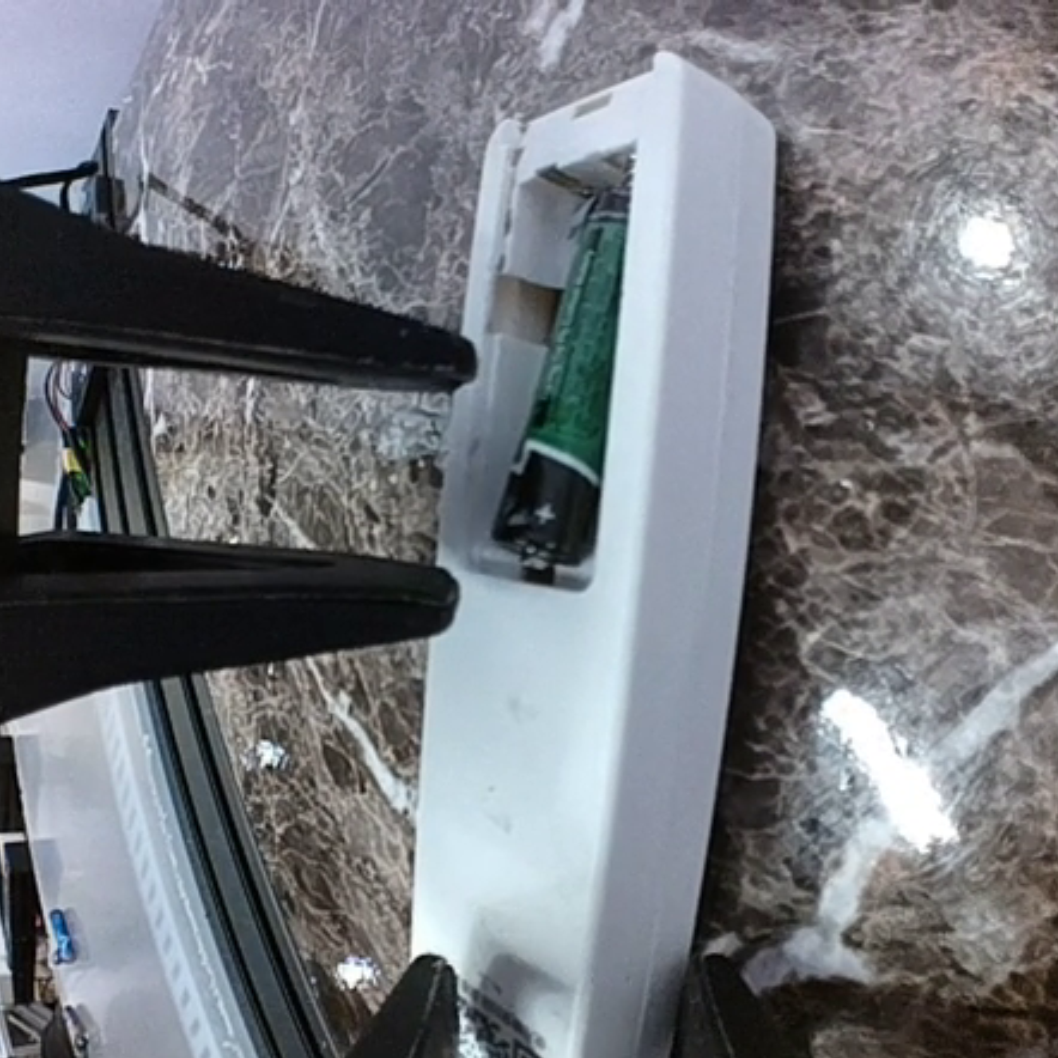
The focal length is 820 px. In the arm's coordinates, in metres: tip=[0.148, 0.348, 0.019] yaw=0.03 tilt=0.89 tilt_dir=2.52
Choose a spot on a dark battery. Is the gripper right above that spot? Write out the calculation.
Dark battery: pixel (549, 513)
Where the gripper would land: (573, 992)
Gap right in the picture ≈ 0.006 m, after correcting for the viewing angle (in raw pixels, the point is left of the landing spot)
Gap up in the picture ≈ 0.058 m
Picture right, in the arm's axes = (cos(yaw), sin(yaw)) = (cos(0.03), sin(0.03)) = (1.000, 0.030)
Picture up, in the arm's axes = (-sin(yaw), cos(yaw)) = (-0.030, 1.000)
Move = gap right × picture right + gap up × picture up = 0.006 × (1.000, 0.030) + 0.058 × (-0.030, 1.000) = (0.004, 0.058) m
Goal = tip + move = (0.148, 0.348) + (0.004, 0.058) = (0.152, 0.406) m
Length of the move = √(0.004² + 0.058²) = 0.058 m
Lined up (within 0.02 m)? 0.058 ≥ 0.02, so no
